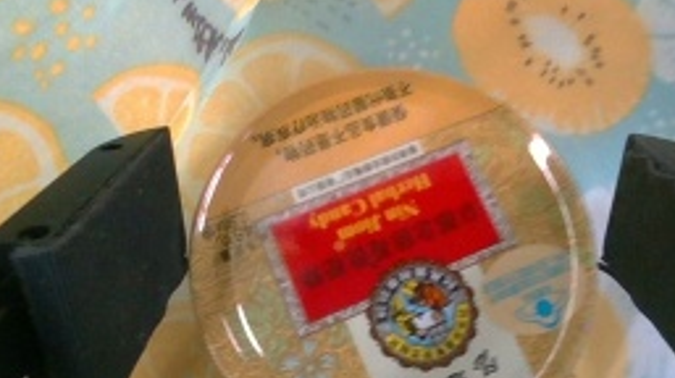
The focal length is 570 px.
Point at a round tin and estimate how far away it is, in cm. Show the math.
Location: (392, 284)
Edges: (193, 270), (592, 270)
Span in pixels = 592 - 193 = 399 px
Actual span ≈ 5.7 cm
Distance from the camera = focal length * actual span / span in pixels = 570 * 5.7 / 399 = 8.1 cm
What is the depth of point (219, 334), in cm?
7.8
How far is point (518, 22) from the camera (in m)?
0.139
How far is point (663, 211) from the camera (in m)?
0.074
